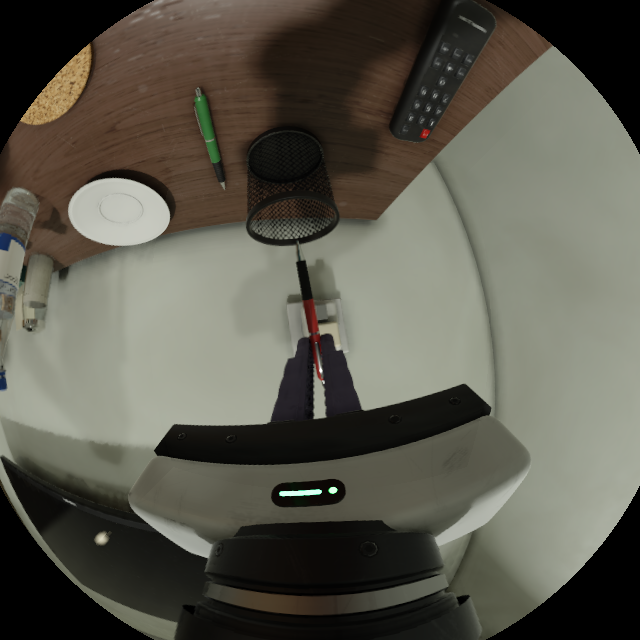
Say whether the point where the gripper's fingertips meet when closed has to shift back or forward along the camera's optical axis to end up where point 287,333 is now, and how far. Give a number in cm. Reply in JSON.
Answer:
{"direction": "forward", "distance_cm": 10.5}

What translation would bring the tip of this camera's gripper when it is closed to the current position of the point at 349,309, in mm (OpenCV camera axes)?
(49, -42, 133)

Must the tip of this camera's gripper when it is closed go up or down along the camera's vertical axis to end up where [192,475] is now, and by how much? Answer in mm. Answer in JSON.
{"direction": "down", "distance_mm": 23}

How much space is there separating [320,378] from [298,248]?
12.2 cm

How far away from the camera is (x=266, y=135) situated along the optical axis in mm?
145

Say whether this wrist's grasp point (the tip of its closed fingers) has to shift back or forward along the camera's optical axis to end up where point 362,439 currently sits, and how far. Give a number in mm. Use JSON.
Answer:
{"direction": "back", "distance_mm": 147}

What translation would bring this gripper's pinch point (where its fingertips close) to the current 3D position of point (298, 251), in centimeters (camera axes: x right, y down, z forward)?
(-1.5, -8.3, -3.2)

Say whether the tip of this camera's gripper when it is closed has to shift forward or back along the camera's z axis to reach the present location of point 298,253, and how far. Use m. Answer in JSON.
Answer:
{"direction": "back", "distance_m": 0.031}

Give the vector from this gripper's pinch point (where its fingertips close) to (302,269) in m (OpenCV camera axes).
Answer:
(-0.012, -0.068, -0.029)

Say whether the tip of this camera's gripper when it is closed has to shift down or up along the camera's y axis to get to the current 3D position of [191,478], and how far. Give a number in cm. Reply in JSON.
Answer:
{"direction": "down", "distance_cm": 2.3}

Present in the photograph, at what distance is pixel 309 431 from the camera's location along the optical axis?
0.07 m

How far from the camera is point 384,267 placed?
36.7 cm

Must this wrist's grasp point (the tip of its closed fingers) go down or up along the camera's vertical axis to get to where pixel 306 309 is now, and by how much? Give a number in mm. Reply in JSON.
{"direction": "up", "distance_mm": 35}

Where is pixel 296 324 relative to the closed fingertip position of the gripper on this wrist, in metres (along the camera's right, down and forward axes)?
(-0.031, -0.019, 0.101)

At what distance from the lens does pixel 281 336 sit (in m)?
0.31

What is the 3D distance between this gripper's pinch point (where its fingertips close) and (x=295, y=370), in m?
0.07

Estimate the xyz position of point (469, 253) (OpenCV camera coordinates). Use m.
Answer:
(0.379, -0.169, 0.443)

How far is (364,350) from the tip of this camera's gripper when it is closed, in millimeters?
151
